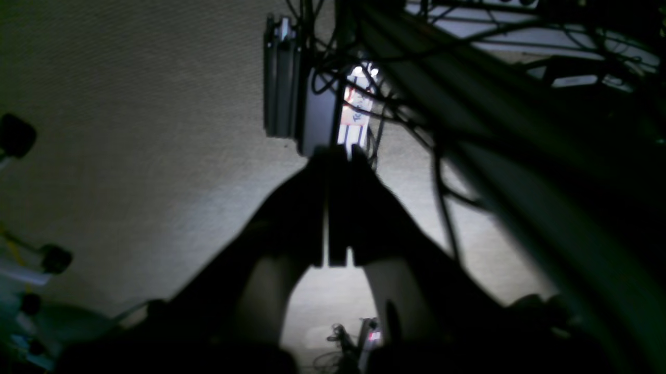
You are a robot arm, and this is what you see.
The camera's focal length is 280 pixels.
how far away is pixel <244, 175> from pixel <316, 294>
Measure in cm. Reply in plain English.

60.5 cm or so.

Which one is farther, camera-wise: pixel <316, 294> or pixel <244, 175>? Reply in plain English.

It would be pixel <316, 294>.

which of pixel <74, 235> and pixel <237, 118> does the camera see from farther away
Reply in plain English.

Pixel <74, 235> is more distant.

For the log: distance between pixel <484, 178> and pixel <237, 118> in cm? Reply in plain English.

56.3 cm or so.

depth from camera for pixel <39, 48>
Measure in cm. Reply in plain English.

The depth is 49.5 cm.

